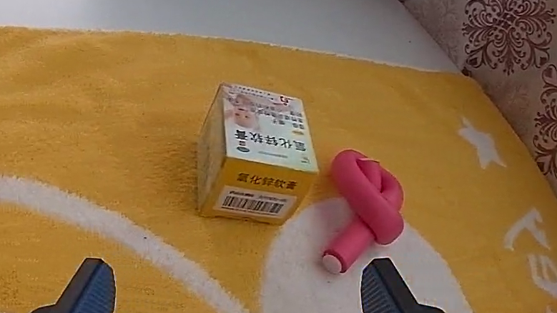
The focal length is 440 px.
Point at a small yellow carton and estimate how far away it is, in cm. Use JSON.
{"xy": [257, 153], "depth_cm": 19.0}
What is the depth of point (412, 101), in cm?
35.8
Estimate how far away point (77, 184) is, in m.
0.199
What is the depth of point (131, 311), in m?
0.169
